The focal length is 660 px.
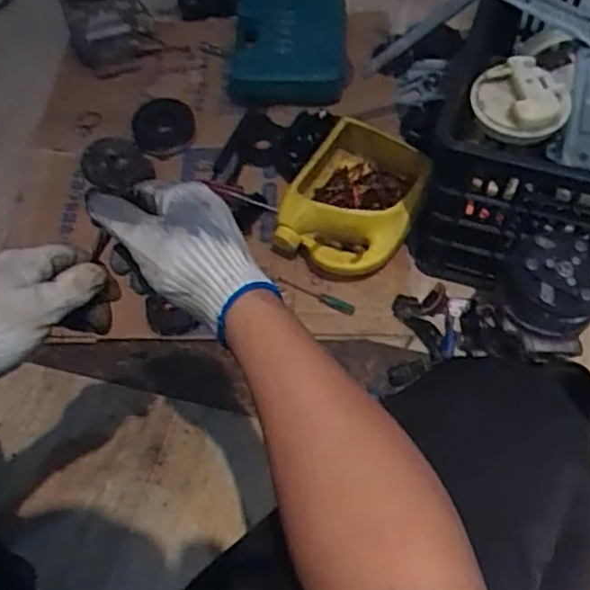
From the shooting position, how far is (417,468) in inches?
13.87

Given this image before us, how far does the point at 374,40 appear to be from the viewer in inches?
48.12

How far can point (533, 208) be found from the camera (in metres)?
0.799

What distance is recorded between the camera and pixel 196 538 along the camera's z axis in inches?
32.28

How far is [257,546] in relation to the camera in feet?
1.566

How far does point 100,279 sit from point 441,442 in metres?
0.265

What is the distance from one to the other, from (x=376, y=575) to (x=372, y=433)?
2.91 inches

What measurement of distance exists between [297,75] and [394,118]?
0.582 ft

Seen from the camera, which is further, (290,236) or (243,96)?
(243,96)

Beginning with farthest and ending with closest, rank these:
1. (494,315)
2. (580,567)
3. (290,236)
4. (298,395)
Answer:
1. (290,236)
2. (494,315)
3. (580,567)
4. (298,395)

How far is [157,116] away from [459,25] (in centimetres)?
51.7

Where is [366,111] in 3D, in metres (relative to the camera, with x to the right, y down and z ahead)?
(0.119, -0.306, 1.099)

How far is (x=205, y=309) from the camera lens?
0.424 m

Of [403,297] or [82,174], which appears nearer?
[403,297]

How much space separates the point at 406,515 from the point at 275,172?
0.770m

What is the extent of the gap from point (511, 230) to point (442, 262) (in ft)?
0.412

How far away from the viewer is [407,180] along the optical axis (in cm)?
101.4

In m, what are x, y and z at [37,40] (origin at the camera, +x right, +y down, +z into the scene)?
(-0.443, -0.437, 1.141)

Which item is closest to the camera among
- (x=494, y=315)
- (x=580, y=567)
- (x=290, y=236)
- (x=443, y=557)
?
(x=443, y=557)

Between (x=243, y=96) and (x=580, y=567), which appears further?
(x=243, y=96)

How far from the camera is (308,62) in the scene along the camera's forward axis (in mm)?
1048

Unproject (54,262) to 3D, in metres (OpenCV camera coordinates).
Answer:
(-0.177, -0.024, 0.488)

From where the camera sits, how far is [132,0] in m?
1.056
